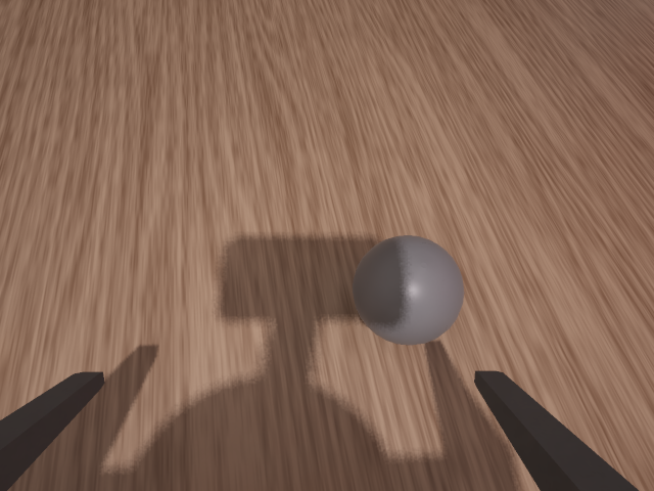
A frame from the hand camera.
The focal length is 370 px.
Calculate the distance from the ball located at [408, 289] to point [344, 247]. [cm] Answer in JSON. -> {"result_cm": 5.8}
How far apart, point to point, are point [203, 256] and point [588, 436]? [cm] Answer in JSON. -> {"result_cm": 17.6}
Is it more than 15 centimetres from the camera to point [451, 213]? Answer in JSON. -> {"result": true}
The ball located at [408, 289] — depth? [cm] Answer in JSON. -> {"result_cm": 12.7}
